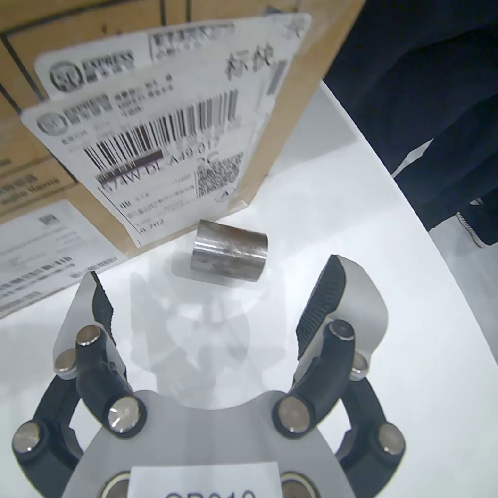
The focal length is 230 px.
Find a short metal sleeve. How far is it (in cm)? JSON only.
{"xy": [229, 256], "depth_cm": 14.9}
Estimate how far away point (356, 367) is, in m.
0.075
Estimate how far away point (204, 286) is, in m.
0.174
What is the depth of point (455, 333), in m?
0.184
